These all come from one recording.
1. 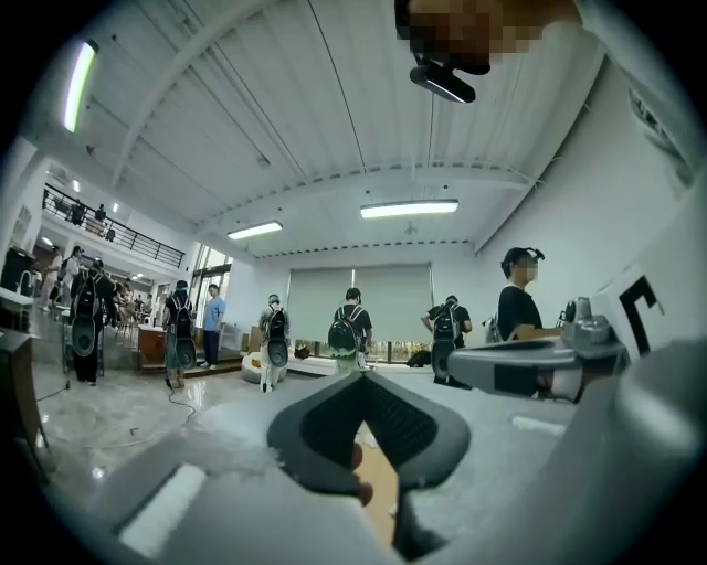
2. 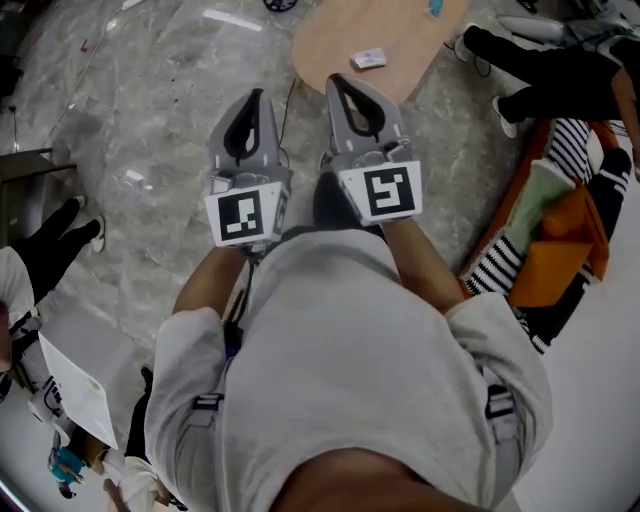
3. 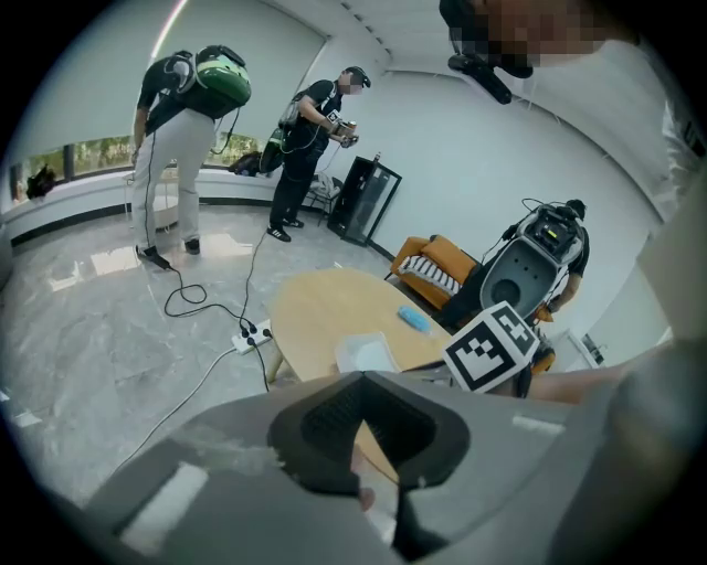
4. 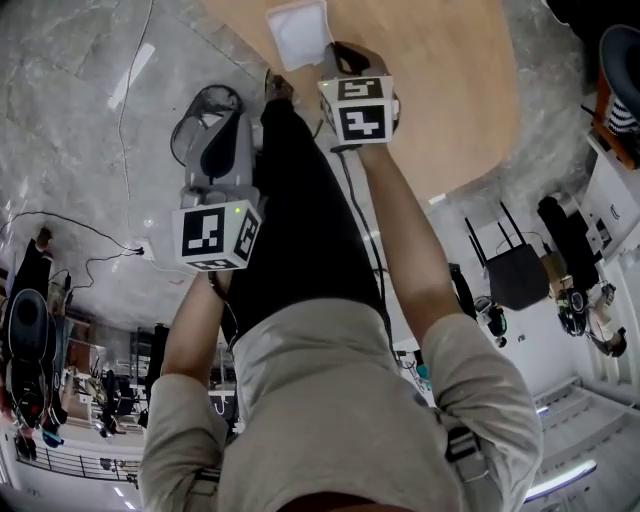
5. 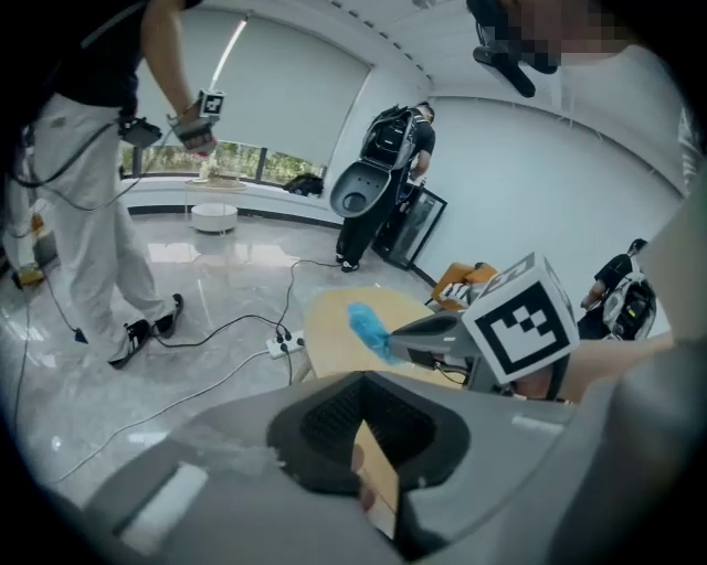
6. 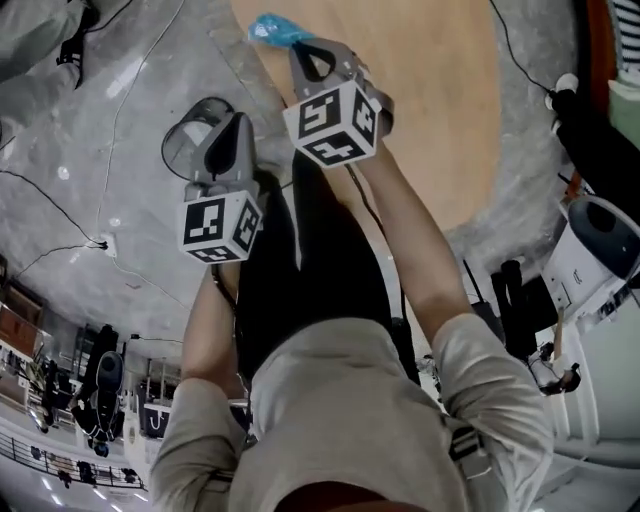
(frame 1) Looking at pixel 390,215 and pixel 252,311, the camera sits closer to pixel 390,215.
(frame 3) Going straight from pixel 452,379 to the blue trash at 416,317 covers one foot.
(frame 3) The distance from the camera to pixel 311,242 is six feet.
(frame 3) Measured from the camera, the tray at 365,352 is one foot away.
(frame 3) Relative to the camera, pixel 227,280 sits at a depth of three feet.
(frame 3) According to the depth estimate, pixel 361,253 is seven feet from the camera.
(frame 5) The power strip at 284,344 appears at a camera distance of two feet.
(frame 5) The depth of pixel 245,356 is two feet.
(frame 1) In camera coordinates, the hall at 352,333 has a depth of five feet.
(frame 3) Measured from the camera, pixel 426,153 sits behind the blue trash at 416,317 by four feet.
